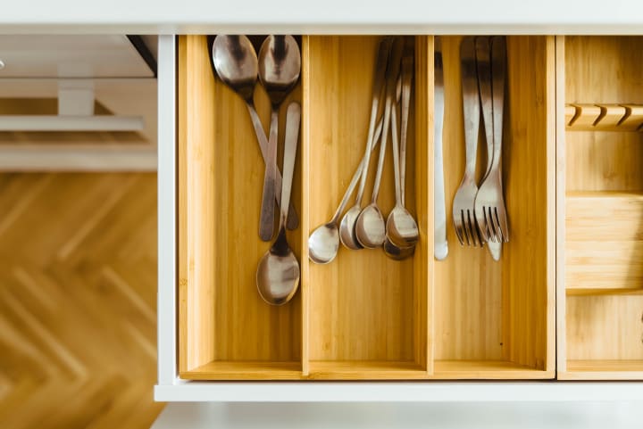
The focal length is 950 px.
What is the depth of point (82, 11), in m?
0.769
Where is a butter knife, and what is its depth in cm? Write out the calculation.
Position in the image: (438, 161)
Opposite edges: (437, 37), (440, 259)
Apparent size = √((440 - 437)² + (259 - 37)²) = 222 px
True size ≈ 21.7 cm
Distance = focal length · true size / apparent size = 950 · 21.7 / 222 = 92.9 cm
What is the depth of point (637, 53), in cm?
94.2
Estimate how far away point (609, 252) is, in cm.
88.4
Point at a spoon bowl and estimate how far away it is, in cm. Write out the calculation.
Position in the image: (279, 66)
Opposite edges: (277, 104), (281, 36)
Apparent size = √((281 - 277)² + (104 - 36)²) = 68 px
True size ≈ 6.6 cm
Distance = focal length · true size / apparent size = 950 · 6.6 / 68 = 92.2 cm
